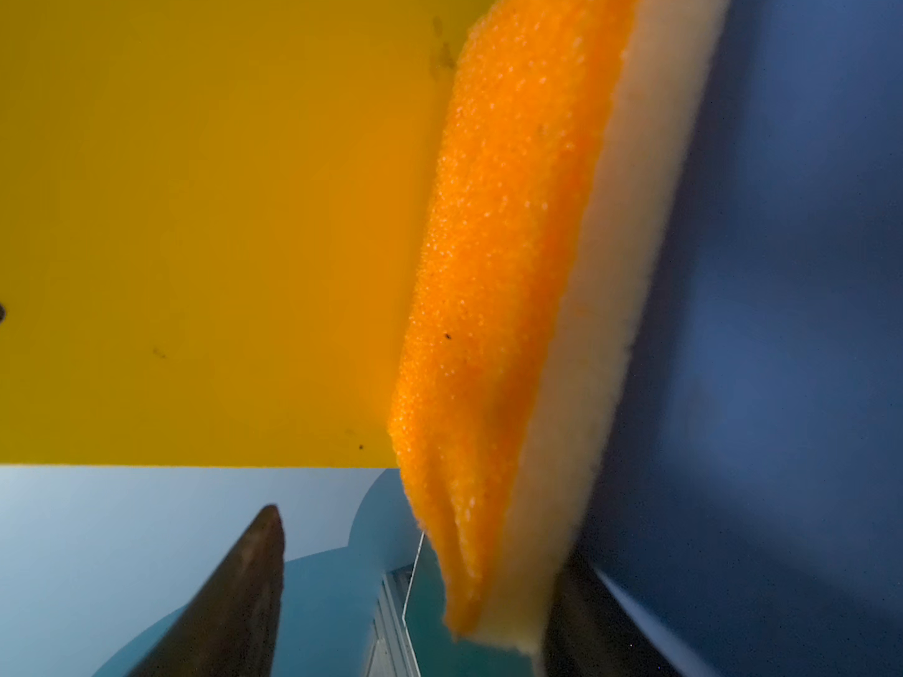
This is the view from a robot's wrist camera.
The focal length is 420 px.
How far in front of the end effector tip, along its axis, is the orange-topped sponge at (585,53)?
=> About 17 millimeters.
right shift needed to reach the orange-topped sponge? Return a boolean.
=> True
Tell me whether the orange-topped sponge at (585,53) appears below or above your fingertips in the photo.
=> Above.
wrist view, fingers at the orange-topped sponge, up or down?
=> Up.
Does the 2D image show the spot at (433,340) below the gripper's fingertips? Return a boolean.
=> False.
